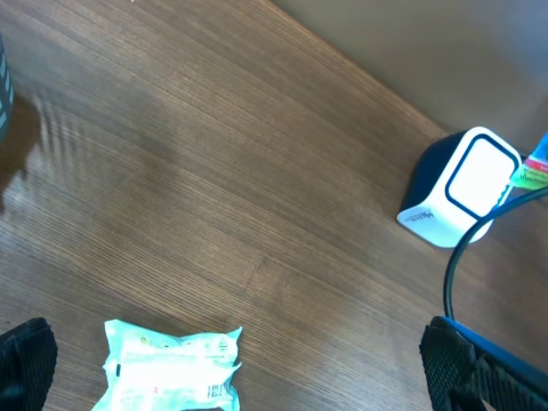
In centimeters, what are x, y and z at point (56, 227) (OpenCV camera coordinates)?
(-19.6, 2.0, 31.8)

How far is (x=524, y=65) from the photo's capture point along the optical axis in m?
0.415

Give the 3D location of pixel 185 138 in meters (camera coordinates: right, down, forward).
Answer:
(-0.093, -0.070, 0.381)

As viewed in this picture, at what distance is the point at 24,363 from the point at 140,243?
0.909 feet

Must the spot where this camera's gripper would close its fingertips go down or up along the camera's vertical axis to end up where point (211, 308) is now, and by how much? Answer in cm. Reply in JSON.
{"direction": "down", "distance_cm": 6.8}

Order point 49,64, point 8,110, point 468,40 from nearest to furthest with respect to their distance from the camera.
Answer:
point 8,110, point 49,64, point 468,40

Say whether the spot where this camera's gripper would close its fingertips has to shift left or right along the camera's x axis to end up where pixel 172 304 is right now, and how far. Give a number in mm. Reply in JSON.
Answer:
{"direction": "left", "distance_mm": 88}

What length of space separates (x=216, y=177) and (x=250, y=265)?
0.099 meters

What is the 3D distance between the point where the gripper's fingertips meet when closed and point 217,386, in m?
0.262

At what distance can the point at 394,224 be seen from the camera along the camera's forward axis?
0.469 meters

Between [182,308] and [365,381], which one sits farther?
[365,381]

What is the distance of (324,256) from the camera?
0.423 meters

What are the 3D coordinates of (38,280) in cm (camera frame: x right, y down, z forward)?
(-20.6, 6.5, 30.5)

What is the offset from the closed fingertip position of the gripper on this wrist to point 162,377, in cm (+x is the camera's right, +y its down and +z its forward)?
(-8.4, 11.0, 20.8)

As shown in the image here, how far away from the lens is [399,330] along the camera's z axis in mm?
444

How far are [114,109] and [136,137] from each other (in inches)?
1.40

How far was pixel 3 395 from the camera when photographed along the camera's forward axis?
0.073m

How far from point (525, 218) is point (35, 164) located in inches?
24.85

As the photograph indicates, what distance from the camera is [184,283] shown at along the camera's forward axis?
1.166 feet

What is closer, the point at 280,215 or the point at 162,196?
the point at 162,196

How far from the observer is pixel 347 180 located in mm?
453

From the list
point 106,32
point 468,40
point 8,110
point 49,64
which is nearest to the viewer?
point 8,110

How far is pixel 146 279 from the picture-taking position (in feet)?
1.122

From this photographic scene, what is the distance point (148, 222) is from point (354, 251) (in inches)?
9.22

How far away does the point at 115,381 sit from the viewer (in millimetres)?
292

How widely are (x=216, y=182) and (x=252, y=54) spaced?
0.162 meters

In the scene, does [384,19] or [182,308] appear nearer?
[182,308]
